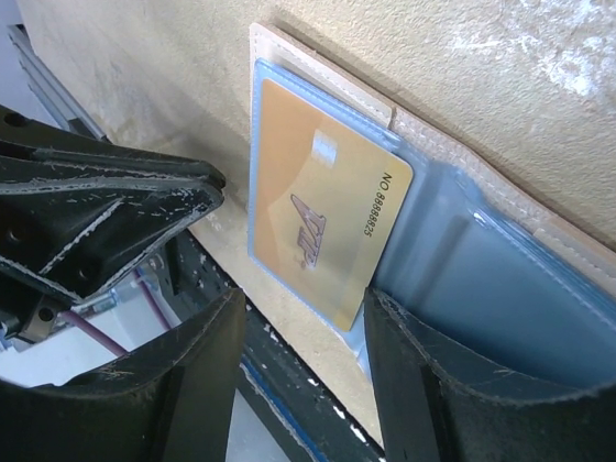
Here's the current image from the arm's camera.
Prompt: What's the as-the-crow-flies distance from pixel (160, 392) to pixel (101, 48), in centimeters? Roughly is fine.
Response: Roughly 28 centimeters

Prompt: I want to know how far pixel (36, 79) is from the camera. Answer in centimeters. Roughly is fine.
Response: Roughly 50 centimeters

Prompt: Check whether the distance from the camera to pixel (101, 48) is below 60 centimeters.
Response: Yes

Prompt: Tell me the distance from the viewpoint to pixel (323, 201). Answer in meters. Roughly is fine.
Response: Roughly 0.14 meters

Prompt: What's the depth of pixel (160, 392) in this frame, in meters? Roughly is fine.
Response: Roughly 0.07 meters

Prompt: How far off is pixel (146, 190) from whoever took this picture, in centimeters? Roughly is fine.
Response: Roughly 16 centimeters

